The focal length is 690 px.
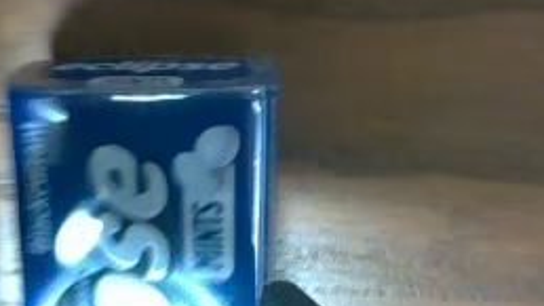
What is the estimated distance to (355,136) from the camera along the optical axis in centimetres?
11.9

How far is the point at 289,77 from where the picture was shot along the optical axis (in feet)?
0.38

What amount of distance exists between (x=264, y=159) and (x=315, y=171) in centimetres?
2.4

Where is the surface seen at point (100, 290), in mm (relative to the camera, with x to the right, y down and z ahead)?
(-26, 21, 101)

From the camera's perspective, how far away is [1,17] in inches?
4.38

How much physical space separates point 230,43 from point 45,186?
39mm

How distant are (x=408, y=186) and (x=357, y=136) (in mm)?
12

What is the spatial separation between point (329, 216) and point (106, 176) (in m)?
0.04

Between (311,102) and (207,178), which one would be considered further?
(311,102)

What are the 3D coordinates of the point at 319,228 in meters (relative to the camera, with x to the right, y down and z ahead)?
(0.007, 0.013, 0.124)

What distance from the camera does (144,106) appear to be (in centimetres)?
9.3

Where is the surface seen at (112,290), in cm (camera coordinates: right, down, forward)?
(-2.4, 2.0, 10.1)

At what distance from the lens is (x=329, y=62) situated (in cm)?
11.5

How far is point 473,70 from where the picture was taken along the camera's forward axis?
11.7cm

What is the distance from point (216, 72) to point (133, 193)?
22 millimetres

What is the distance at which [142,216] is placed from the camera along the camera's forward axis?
0.10 m

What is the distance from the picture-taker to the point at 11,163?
0.315ft

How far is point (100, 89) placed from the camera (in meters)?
0.09

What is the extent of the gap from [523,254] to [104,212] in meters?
0.07
